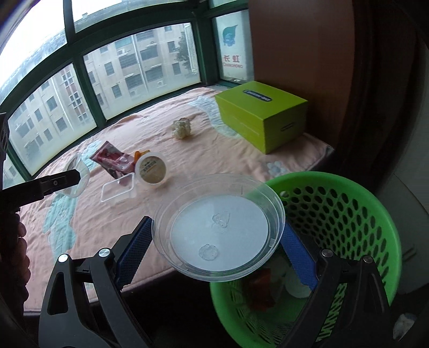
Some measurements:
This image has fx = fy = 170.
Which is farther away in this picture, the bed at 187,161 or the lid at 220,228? the bed
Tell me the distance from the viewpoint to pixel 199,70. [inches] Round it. approx. 31 inches
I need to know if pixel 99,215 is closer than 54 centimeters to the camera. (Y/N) Y
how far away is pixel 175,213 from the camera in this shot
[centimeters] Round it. approx. 12 centimeters
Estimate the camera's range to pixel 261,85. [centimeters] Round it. approx. 40 centimeters
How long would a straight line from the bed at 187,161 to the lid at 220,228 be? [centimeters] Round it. approx. 27 centimeters
